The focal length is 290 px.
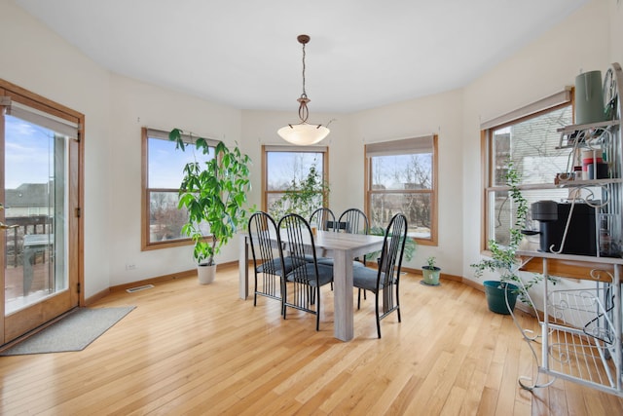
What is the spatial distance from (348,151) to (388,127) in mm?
814

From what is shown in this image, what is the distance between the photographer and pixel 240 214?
4.42 meters

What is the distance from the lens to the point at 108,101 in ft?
11.5

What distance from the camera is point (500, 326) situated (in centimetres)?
261

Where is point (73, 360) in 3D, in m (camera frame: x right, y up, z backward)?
(-1.72, -1.10, -2.07)

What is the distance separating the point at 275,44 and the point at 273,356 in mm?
2815

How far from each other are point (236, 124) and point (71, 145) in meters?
2.39

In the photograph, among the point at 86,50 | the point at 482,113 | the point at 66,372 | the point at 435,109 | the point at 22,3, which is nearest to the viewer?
the point at 66,372

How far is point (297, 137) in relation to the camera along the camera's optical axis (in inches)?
117

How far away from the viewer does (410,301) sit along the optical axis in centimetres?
326

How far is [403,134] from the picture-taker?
4.52 meters

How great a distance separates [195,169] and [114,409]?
297 centimetres

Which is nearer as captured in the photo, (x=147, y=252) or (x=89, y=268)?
(x=89, y=268)

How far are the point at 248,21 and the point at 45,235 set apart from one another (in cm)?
271

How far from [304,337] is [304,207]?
8.51 ft

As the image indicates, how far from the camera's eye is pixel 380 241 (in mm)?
2717

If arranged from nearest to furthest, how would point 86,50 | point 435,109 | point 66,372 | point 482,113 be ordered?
1. point 66,372
2. point 86,50
3. point 482,113
4. point 435,109

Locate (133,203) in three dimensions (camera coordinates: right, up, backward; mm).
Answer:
(-2349, 64, -3801)

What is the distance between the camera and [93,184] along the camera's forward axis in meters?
3.31

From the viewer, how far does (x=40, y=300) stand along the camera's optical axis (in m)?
2.60

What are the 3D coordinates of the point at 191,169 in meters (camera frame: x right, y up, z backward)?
(-1.65, 0.53, -3.95)

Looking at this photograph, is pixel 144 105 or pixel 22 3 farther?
pixel 144 105

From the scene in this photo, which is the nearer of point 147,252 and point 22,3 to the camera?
point 22,3
